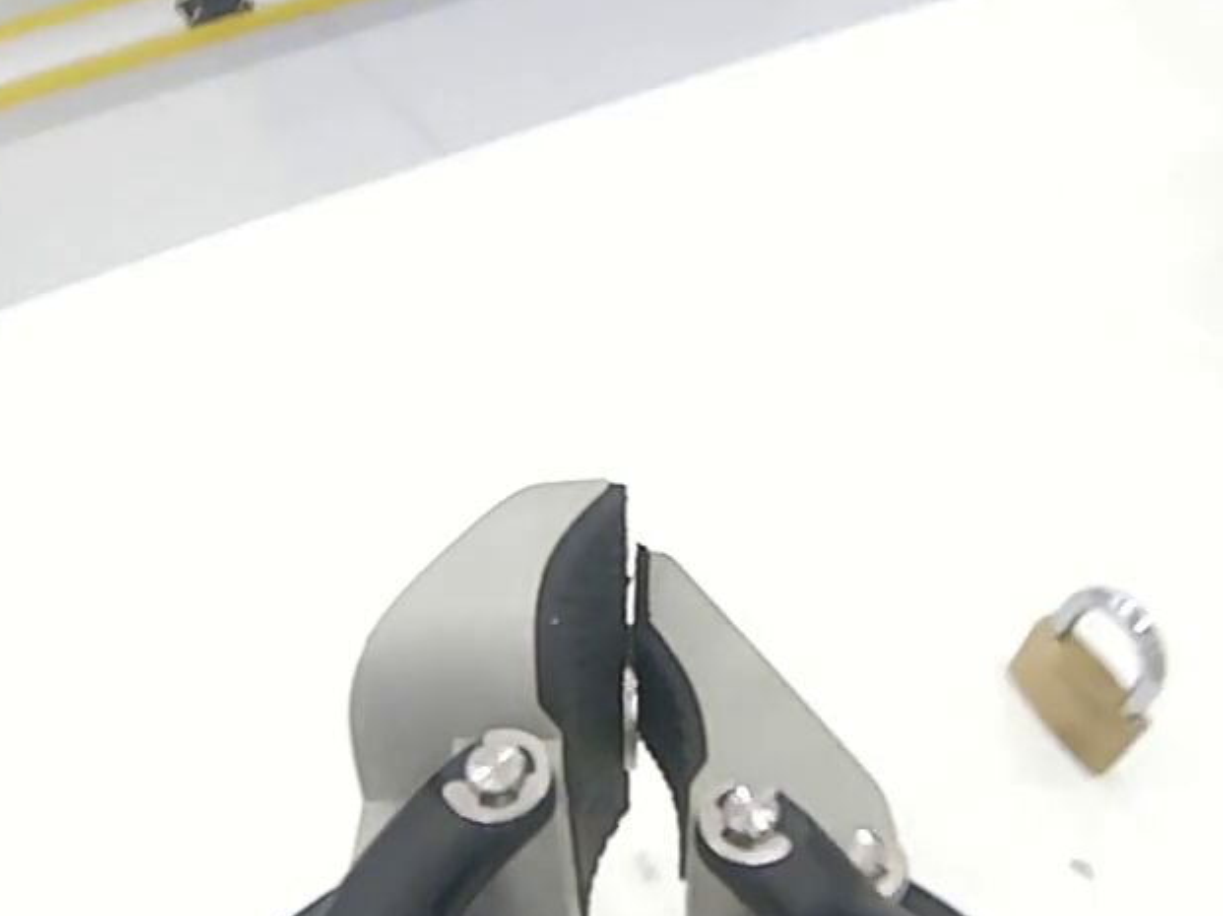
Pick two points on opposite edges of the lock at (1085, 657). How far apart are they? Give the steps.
Real size ≈ 4.3 cm
Edges: (1051, 612), (1143, 731)
Size in the image = √((1143 - 1051)² + (731 - 612)²) = 150 px
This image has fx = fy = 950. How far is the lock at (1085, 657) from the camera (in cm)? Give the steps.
Depth = focal length · real size / size in the image = 950 · 4.3 / 150 = 27.2 cm
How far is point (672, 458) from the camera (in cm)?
37.6
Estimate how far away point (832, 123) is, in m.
0.51
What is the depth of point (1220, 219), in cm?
46.3
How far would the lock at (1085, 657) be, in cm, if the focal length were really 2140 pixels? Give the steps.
Depth = focal length · real size / size in the image = 2140 · 4.3 / 150 = 61.3 cm
